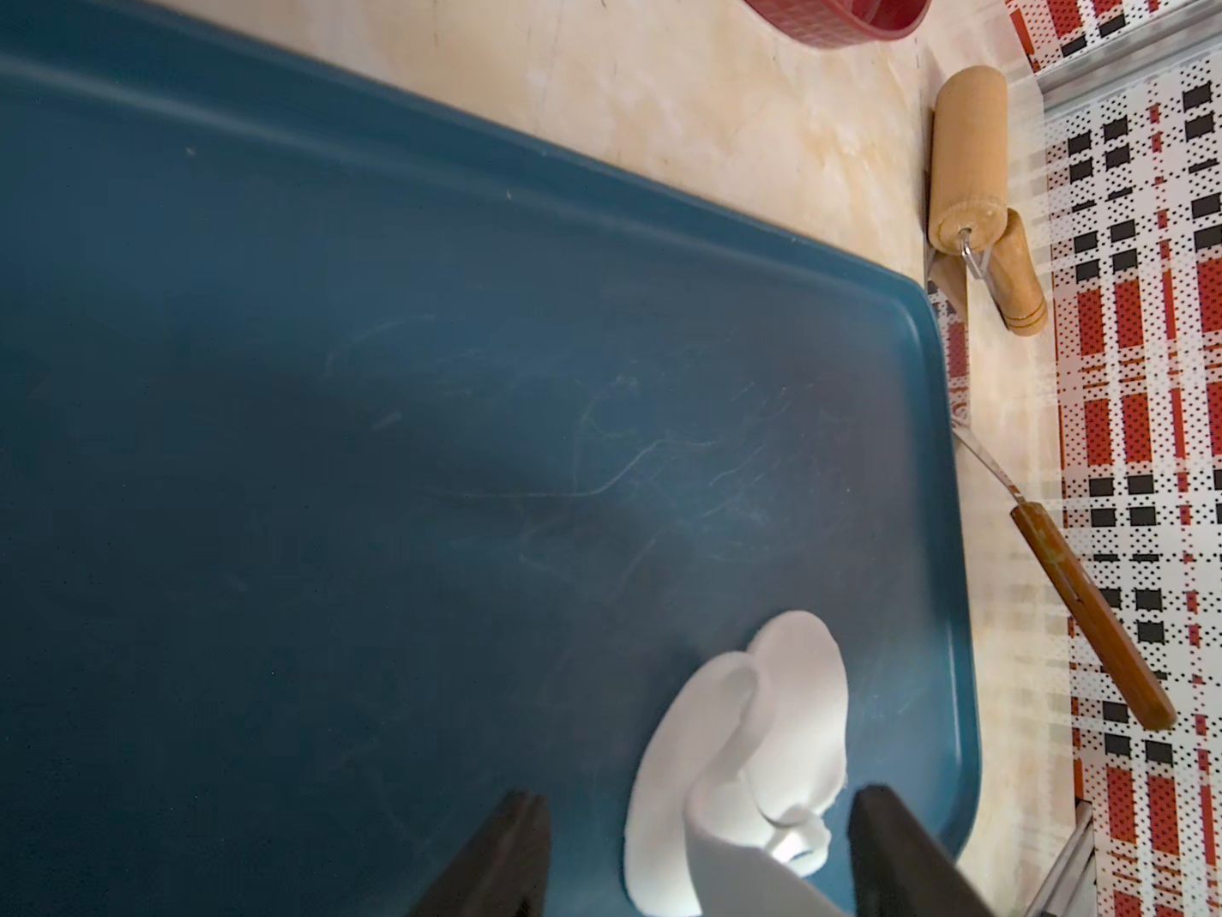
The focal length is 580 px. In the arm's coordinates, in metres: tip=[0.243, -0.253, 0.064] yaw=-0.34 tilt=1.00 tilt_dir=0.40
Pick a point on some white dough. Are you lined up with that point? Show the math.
White dough: pixel (797, 701)
Spot straight below the gripper: (535, 764)
Offset right in the picture ≈ 0.098 m
Offset up in the picture ≈ 0.000 m
Picture right, in the arm's axes = (cos(yaw), sin(yaw)) = (cos(-0.34), sin(-0.34)) = (0.943, -0.333)
Picture up, in the arm's axes = (-sin(yaw), cos(yaw)) = (0.333, 0.943)
Move = offset right × picture right + offset up × picture up = 0.098 × (0.943, -0.333) + 0.000 × (0.333, 0.943) = (0.092, -0.033) m
Goal = tip + move = (0.243, -0.253) + (0.092, -0.033) = (0.335, -0.286) m
Distance to move = √(0.092² + (-0.033)²) = 0.098 m
Lined up (within 0.02 m)? 0.098 ≥ 0.02, so no
